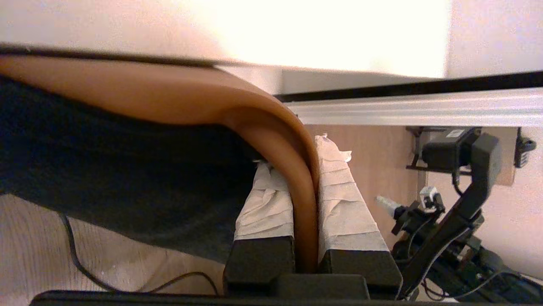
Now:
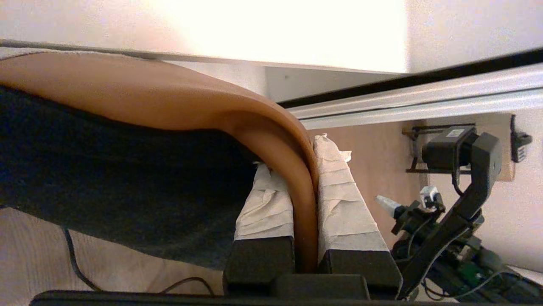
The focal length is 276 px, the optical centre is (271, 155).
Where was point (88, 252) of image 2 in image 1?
[89, 243]
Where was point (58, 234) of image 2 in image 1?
[58, 224]
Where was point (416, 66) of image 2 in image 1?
[453, 71]
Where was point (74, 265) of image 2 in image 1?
[73, 257]
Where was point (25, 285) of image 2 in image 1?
[22, 277]
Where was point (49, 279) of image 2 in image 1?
[47, 271]
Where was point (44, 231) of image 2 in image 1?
[43, 221]
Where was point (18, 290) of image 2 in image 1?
[13, 282]
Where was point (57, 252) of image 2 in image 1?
[56, 243]
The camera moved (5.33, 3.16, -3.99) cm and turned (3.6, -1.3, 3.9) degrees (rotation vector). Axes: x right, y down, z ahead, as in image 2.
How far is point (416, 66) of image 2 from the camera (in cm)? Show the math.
In image 1: (453, 71)
Lens distortion: small
Without the rotation = (453, 71) rotated by (-3.6, 1.3, -3.9) degrees = (453, 76)
Disparity in x = 453 - 416 = 37 px
Pixels from centre = 453 - 271 = 182 px
Depth = (focal length × move right - pixels from centre × move ahead) / disparity = (276 × 5.33 - 182 × (-3.99)) / 37 = (1471.08 - (-726.18)) / 37 = 2197.26 / 37 = 59.4 cm
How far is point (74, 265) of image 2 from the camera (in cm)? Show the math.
In image 1: (73, 257)
Lens distortion: small
Without the rotation = (73, 257) rotated by (-3.6, 1.3, -3.9) degrees = (85, 289)
Disparity in y = 289 - 265 = 24 px
Pixels from centre = 289 - 155 = 134 px
Depth = (focal length × move down - pixels from centre × move ahead) / disparity = (276 × 3.16 - 134 × (-3.99)) / 24 = (872.16 - (-534.66)) / 24 = 1406.82 / 24 = 58.6 cm
